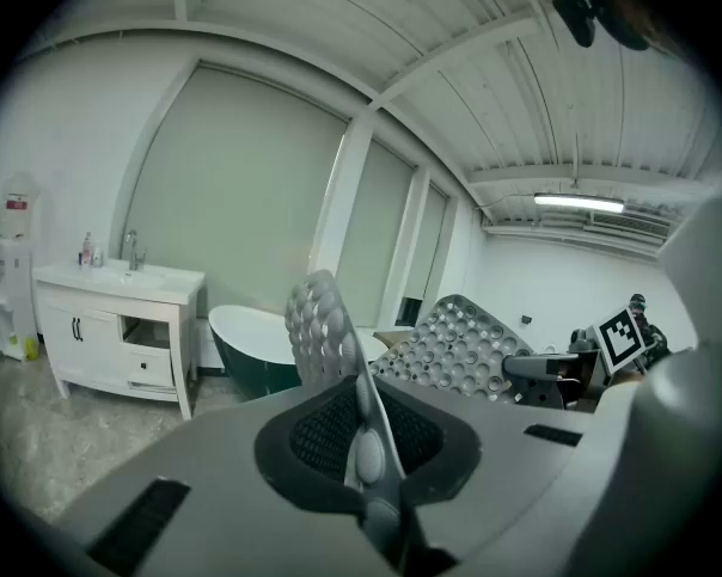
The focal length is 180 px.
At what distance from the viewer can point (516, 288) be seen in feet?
9.145

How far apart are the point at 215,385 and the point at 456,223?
3.412 metres

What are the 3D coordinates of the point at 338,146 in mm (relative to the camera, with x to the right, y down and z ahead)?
(-210, -1371, 1457)

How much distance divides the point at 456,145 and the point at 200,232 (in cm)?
282.0

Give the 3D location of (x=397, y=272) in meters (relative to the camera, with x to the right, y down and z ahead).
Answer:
(0.429, -0.182, 2.089)

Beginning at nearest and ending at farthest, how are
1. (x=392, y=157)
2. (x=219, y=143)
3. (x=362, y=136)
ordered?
(x=219, y=143), (x=362, y=136), (x=392, y=157)

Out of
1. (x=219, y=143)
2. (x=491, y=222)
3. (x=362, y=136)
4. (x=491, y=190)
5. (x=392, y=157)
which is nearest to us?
(x=219, y=143)

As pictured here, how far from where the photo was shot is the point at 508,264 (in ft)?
9.604

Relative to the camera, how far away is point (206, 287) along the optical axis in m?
1.131

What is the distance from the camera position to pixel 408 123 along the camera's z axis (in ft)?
4.715

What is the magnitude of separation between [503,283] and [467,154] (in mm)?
2431

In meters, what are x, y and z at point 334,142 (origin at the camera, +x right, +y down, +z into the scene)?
(-0.253, -1.391, 1.423)

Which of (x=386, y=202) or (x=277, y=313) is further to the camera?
(x=386, y=202)

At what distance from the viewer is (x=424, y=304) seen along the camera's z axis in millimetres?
2675

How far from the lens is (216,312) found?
870 millimetres

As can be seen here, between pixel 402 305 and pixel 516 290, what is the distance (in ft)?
7.575

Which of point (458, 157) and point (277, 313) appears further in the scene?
point (458, 157)

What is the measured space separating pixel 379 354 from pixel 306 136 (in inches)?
76.34

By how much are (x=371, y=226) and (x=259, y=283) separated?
123.8 centimetres

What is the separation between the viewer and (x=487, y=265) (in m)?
3.221

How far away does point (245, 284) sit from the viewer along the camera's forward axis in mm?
1310

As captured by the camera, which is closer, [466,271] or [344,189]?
[344,189]

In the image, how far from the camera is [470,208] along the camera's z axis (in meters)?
2.685
